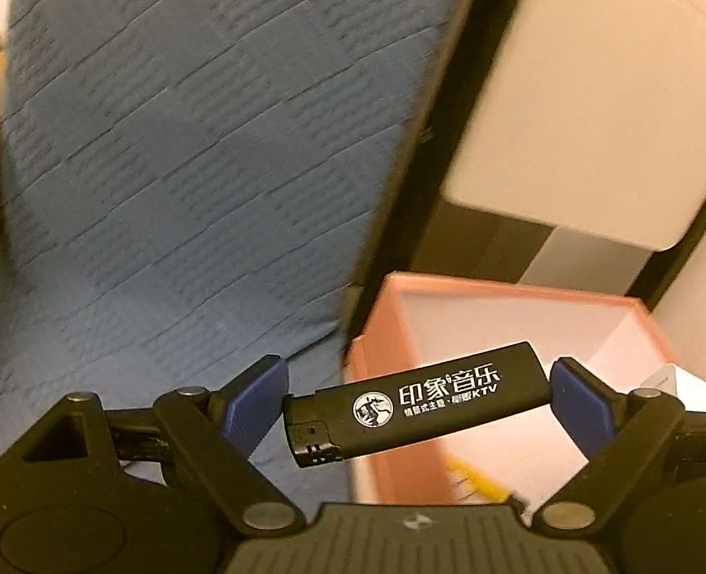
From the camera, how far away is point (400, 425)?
0.476ft

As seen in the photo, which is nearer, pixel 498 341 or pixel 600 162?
pixel 600 162

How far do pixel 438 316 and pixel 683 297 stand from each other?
40.0 cm

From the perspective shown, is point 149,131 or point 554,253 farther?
point 554,253

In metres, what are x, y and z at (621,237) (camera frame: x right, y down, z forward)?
(0.269, -0.048, 0.463)

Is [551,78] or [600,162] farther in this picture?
[600,162]

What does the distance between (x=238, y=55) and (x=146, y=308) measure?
0.805 feet

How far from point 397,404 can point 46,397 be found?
0.353 m

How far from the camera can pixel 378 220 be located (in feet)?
1.435

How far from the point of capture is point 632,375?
0.500 meters

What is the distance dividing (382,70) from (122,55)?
203 millimetres

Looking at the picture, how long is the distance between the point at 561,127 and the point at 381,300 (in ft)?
0.688

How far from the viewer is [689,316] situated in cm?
59.1

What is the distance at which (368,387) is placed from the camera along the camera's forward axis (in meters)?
0.151

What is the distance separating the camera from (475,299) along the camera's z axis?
45.9 centimetres

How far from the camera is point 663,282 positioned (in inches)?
19.87

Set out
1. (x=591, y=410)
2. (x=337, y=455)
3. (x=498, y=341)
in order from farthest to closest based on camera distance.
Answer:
(x=498, y=341), (x=337, y=455), (x=591, y=410)

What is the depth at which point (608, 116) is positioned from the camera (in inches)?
14.65

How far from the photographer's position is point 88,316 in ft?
1.429

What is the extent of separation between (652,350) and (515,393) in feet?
1.397

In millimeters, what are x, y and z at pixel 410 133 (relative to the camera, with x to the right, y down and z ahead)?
(44, -121, 389)

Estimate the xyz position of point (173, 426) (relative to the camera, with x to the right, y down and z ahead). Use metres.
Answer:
(-0.035, 0.027, 0.092)

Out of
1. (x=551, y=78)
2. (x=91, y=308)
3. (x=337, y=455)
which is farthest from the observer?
(x=91, y=308)
